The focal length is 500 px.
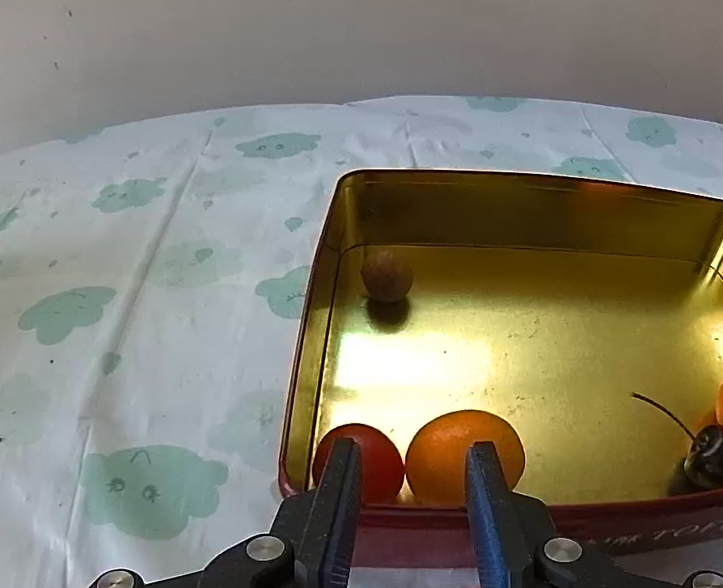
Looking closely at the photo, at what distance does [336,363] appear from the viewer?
22.0cm

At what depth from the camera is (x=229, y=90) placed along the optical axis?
0.554m

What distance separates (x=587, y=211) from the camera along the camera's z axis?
10.01 inches

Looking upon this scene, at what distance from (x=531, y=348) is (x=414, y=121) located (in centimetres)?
25.2

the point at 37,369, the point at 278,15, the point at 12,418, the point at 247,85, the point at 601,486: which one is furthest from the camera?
the point at 247,85

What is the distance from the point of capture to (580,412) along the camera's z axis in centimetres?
19.4

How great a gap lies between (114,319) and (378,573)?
19.0 cm

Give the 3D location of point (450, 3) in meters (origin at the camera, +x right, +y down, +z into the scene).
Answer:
(0.091, -0.329, 0.485)

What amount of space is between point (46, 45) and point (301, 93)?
35.8 centimetres

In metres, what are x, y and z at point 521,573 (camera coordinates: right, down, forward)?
(0.025, 0.045, 0.068)

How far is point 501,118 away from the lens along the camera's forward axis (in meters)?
0.412

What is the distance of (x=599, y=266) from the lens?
0.263 metres

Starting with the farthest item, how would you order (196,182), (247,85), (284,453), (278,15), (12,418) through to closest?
(247,85)
(278,15)
(196,182)
(12,418)
(284,453)

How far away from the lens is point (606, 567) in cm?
6.5

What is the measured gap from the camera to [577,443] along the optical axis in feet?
0.600

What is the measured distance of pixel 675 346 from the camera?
0.709ft

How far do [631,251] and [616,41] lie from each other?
395 millimetres

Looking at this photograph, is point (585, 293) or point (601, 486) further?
point (585, 293)

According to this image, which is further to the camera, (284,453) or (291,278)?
(291,278)

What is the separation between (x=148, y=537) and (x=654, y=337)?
0.822ft

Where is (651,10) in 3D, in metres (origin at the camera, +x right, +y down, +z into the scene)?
(0.343, -0.358, 0.462)

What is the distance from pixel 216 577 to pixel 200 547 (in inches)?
4.43
